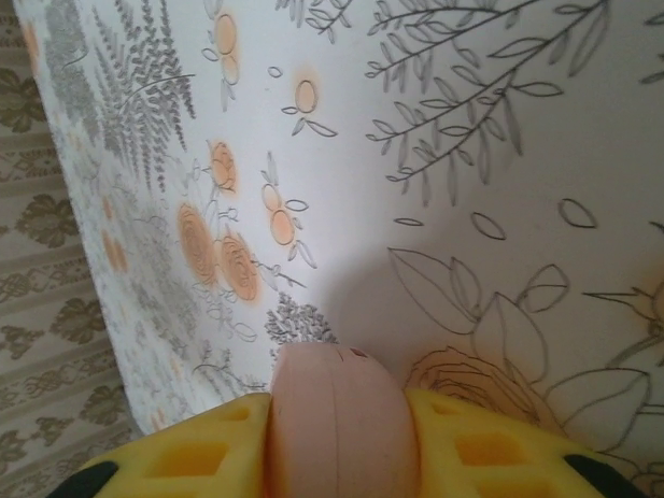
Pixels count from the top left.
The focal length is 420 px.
The camera is separated from the point at (312, 193) by 0.116 metres.
Of the point at (533, 406) and the point at (82, 221), the one sitting further away is the point at (82, 221).
The range from the camera to the point at (170, 105) is 0.176 metres.
